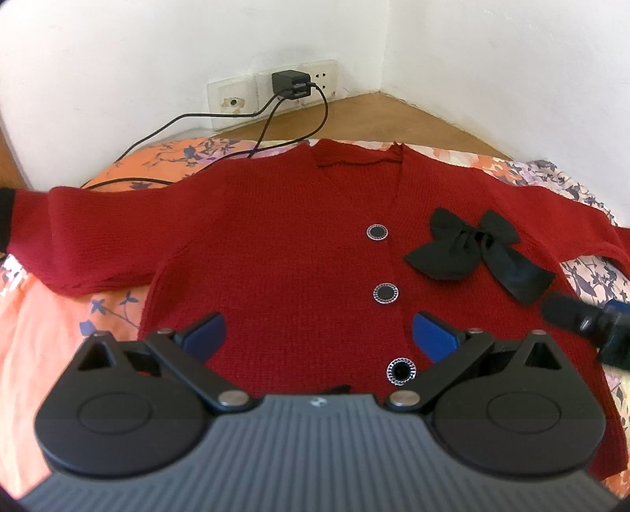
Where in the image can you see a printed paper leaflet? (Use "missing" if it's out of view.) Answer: missing
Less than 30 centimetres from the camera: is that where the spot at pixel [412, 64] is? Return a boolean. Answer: False
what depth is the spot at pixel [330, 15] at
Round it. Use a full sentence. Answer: The range from the camera to the spot at pixel [330, 15] is 43 centimetres.
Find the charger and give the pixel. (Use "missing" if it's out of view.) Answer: [289, 85]
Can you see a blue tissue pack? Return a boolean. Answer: False
